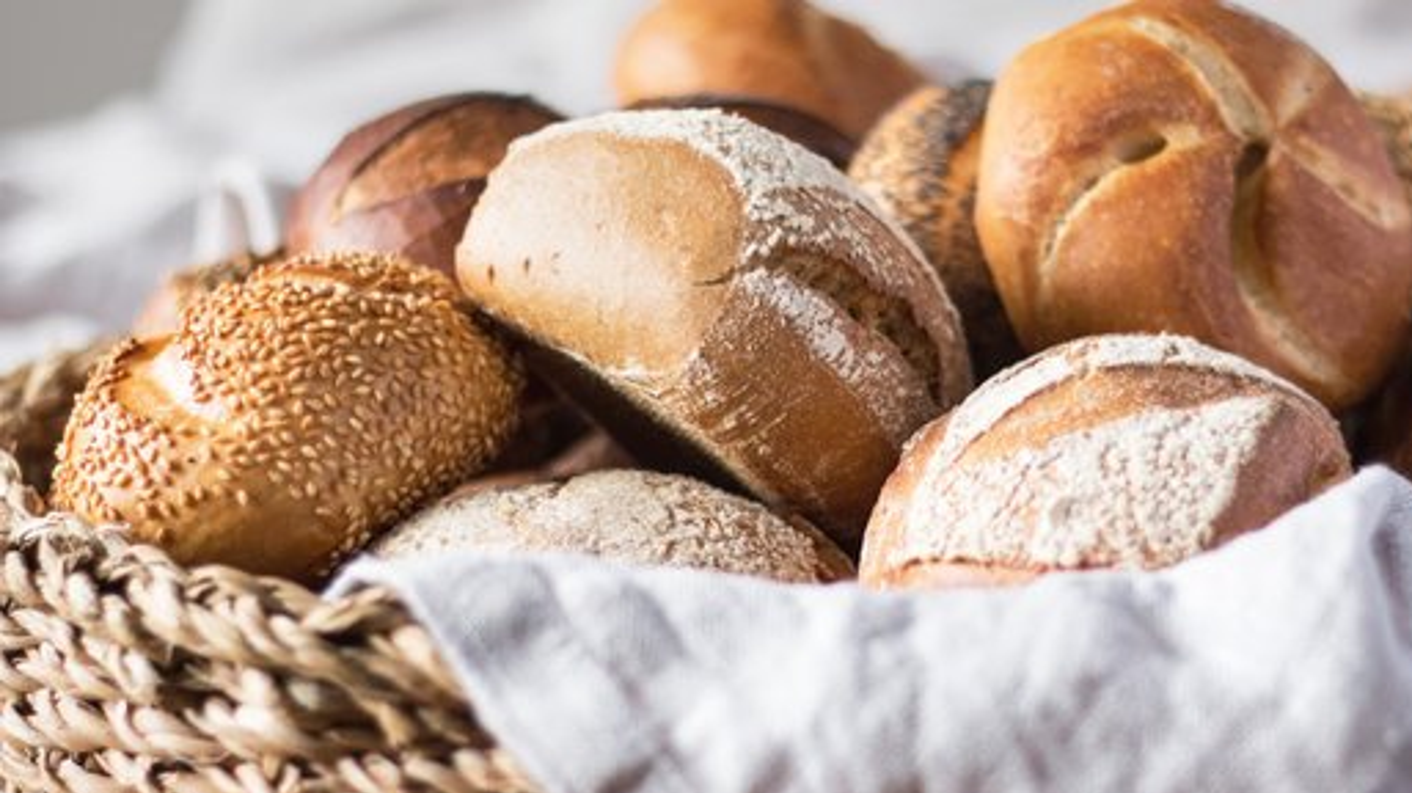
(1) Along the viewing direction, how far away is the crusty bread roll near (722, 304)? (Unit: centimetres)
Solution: approx. 60.1 cm
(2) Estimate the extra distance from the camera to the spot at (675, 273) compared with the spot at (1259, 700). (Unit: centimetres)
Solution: approx. 11.1 cm
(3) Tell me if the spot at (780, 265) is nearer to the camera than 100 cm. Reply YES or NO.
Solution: YES
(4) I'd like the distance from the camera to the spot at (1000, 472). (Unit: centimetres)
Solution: approx. 56.4 cm
